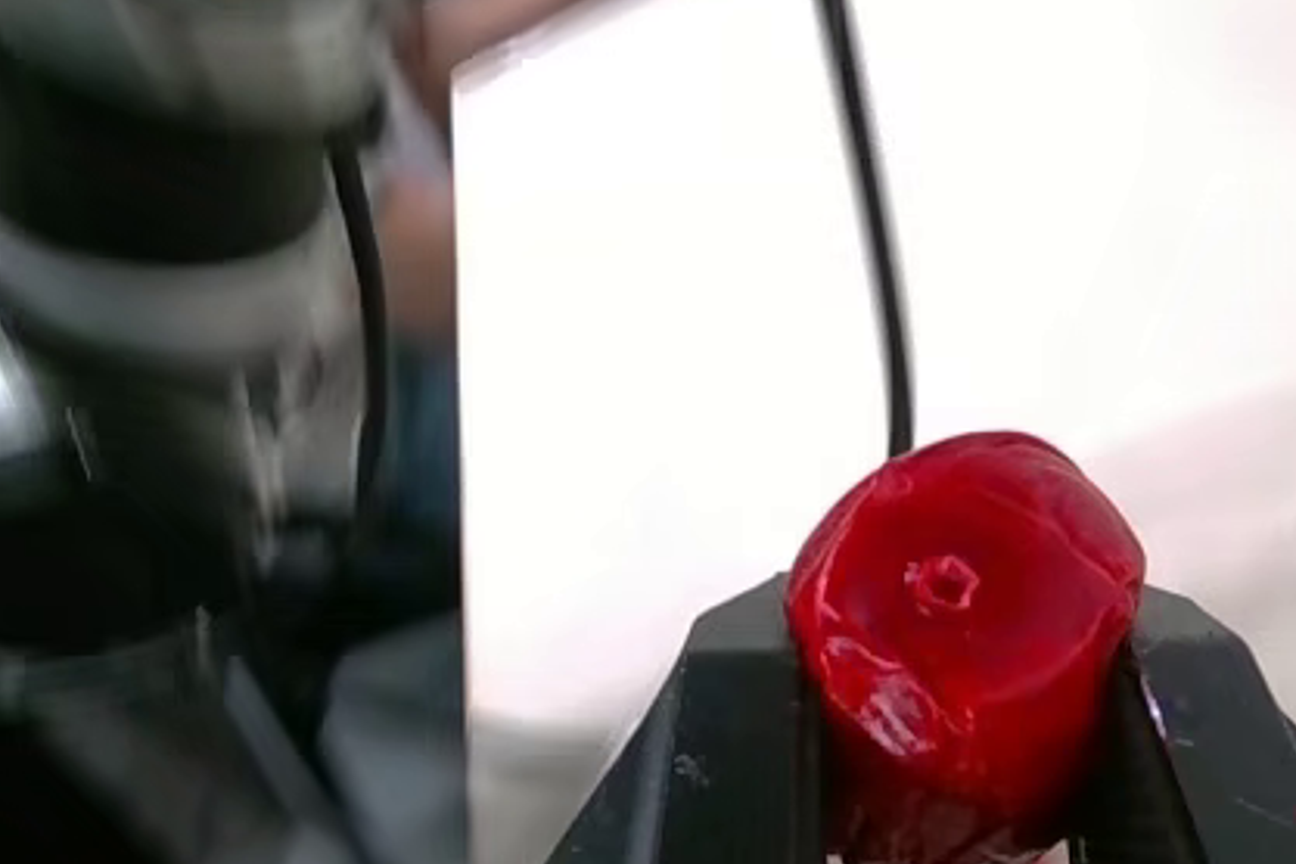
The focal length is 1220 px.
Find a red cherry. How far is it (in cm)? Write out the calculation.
Pixel: (961, 601)
Edges: (819, 687), (1130, 625)
Apparent size = √((1130 − 819)² + (687 − 625)²) = 317 px
Physical size ≈ 2.0 cm
Depth = focal length × physical size / apparent size = 1220 × 2.0 / 317 = 7.7 cm
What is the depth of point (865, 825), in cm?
7.7
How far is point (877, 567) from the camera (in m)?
0.079
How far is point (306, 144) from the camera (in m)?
0.199
